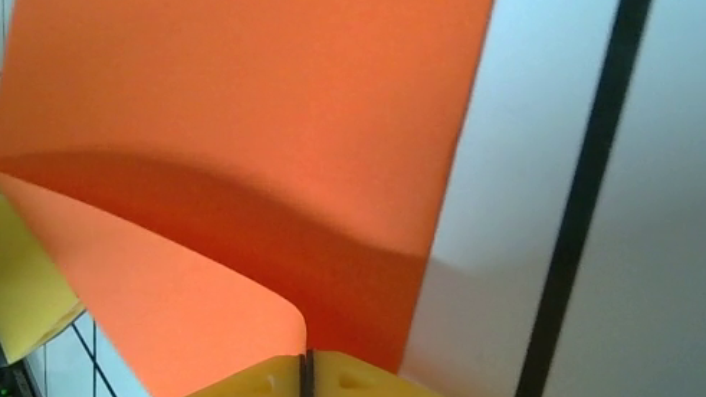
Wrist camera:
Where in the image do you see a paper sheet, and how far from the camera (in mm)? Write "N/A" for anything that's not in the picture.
column 268, row 42, 114 millimetres
